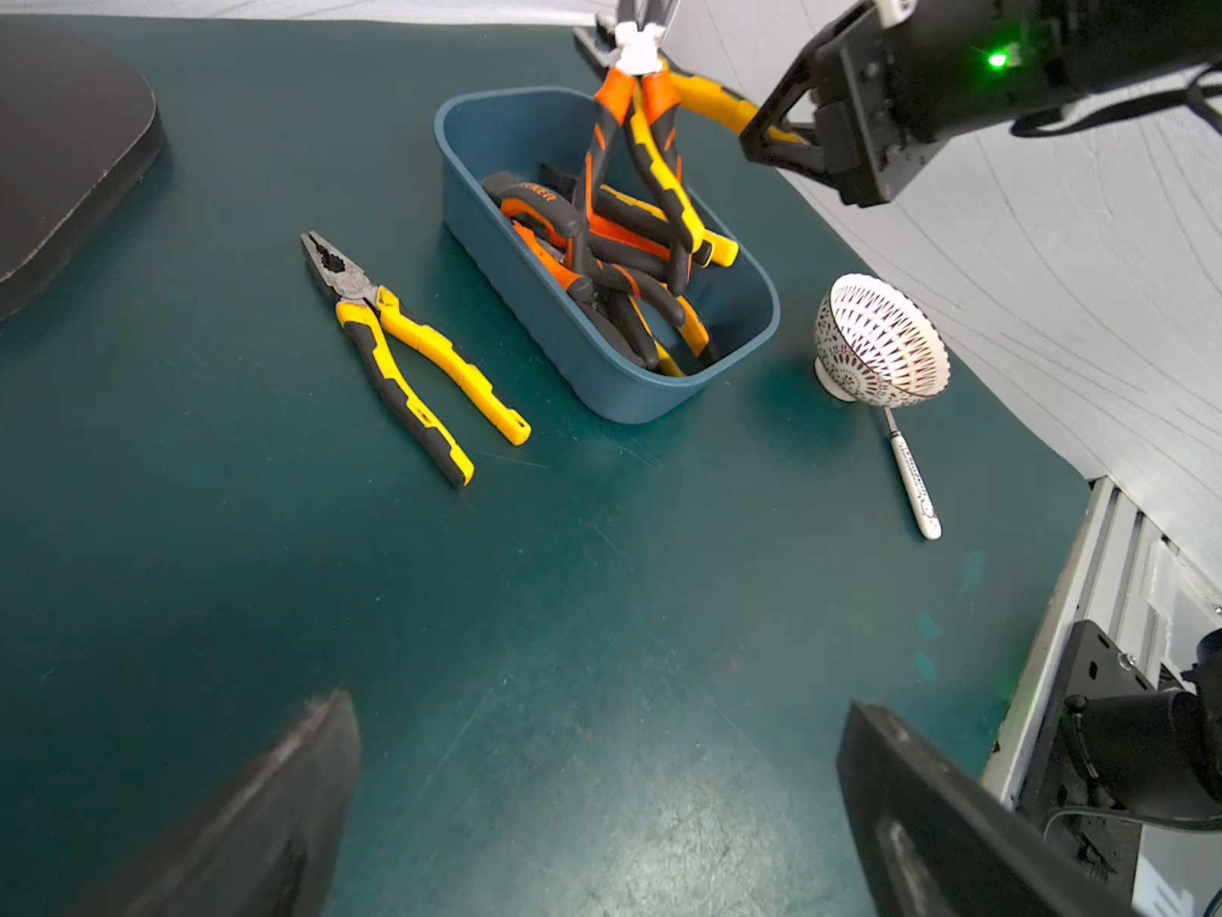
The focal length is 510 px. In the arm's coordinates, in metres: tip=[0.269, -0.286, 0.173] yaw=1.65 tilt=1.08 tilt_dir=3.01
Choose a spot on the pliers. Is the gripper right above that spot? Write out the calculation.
Pliers: at (366, 310)
Going straight down, the gripper lands at: (469, 769)
Offset right in the image ≈ -0.088 m
Offset up in the image ≈ 0.211 m
Image right, in the arm's axes = (cos(yaw), sin(yaw)) = (cos(1.65), sin(1.65)) = (-0.079, 0.997)
Image up, in the arm's axes = (-sin(yaw), cos(yaw)) = (-0.997, -0.079)
Move = offset right * image right + offset up * image up = -0.088 * (-0.079, 0.997) + 0.211 * (-0.997, -0.079) = (-0.203, -0.104) m
Target = tip + move = (0.269, -0.286) + (-0.203, -0.104) = (0.066, -0.390) m
Length of the move = sqrt((-0.203)^2 + (-0.104)^2) = 0.228 m
Lined up (within 0.02 m)? 0.228 >= 0.02, so no
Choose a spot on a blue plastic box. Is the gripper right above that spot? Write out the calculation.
Blue plastic box: at (514, 128)
Going straight down, the gripper lands at: (469, 769)
Offset right in the image ≈ -0.023 m (measured parallel to the ground, though from here the point appears right of the landing spot)
Offset up in the image ≈ 0.379 m
Image right, in the arm's axes = (cos(yaw), sin(yaw)) = (cos(1.65), sin(1.65)) = (-0.079, 0.997)
Image up, in the arm's axes = (-sin(yaw), cos(yaw)) = (-0.997, -0.079)
Move = offset right * image right + offset up * image up = -0.023 * (-0.079, 0.997) + 0.379 * (-0.997, -0.079) = (-0.376, -0.053) m
Target = tip + move = (0.269, -0.286) + (-0.376, -0.053) = (-0.107, -0.339) m
Length of the move = sqrt((-0.376)^2 + (-0.053)^2) = 0.380 m
Lined up (within 0.02 m)? 0.380 >= 0.02, so no
